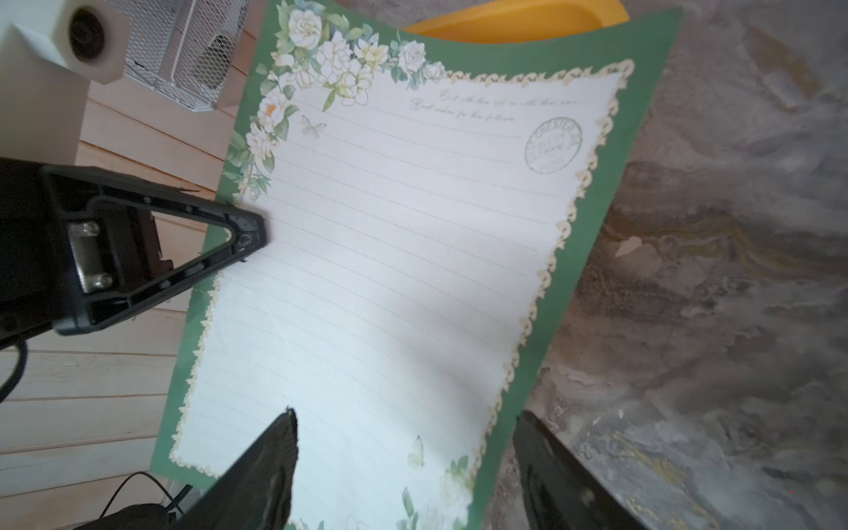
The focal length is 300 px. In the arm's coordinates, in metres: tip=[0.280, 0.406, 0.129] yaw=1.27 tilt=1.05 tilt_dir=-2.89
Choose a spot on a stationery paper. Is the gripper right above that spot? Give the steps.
Stationery paper: at (425, 162)
Where the gripper would land: (481, 419)
Error right in the picture: about -0.001 m
Error up in the picture: about 0.104 m
Picture right, in the arm's axes = (cos(yaw), sin(yaw)) = (cos(1.27), sin(1.27)) = (0.296, 0.955)
Picture up, in the arm's axes = (-sin(yaw), cos(yaw)) = (-0.955, 0.296)
Move = error right * picture right + error up * picture up = -0.001 * (0.296, 0.955) + 0.104 * (-0.955, 0.296) = (-0.100, 0.030) m
Target = tip + move = (0.280, 0.406) + (-0.100, 0.030) = (0.180, 0.436) m
Length of the move = sqrt((-0.100)^2 + 0.030^2) = 0.104 m
Lined up (within 0.02 m)? 0.104 >= 0.02, so no
